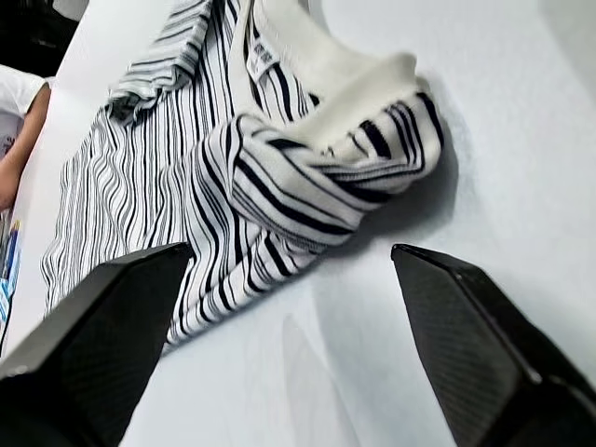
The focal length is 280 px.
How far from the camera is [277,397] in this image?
0.136m

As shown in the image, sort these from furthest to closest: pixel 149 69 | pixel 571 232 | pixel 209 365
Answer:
pixel 149 69, pixel 209 365, pixel 571 232

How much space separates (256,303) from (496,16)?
0.162 meters

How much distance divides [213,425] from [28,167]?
38.75 inches

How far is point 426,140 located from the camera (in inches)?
3.78

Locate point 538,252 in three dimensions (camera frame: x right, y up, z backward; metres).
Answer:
(0.072, -0.005, -0.086)

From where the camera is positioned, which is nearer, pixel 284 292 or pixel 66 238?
pixel 284 292

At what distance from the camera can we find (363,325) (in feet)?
0.382

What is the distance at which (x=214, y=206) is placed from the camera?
0.169 metres

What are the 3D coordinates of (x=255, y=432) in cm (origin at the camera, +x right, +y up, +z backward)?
(-2.3, -9.7, -14.1)

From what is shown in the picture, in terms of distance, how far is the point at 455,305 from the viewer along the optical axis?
0.208 ft

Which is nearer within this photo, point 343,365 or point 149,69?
point 343,365

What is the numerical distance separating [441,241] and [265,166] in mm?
69

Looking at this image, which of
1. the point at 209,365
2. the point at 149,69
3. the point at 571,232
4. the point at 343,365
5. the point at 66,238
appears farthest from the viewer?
the point at 66,238

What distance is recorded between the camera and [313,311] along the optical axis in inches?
5.21

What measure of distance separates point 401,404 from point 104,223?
31.3 cm

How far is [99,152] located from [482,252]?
39.8 centimetres

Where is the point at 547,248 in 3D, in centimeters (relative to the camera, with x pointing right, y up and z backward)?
(7.4, -0.3, -8.5)

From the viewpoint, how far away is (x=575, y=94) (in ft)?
0.283

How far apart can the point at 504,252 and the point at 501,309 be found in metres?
0.045

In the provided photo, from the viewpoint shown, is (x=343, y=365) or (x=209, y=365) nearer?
(x=343, y=365)

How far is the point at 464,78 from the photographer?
4.22 inches

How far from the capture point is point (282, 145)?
9.6 centimetres
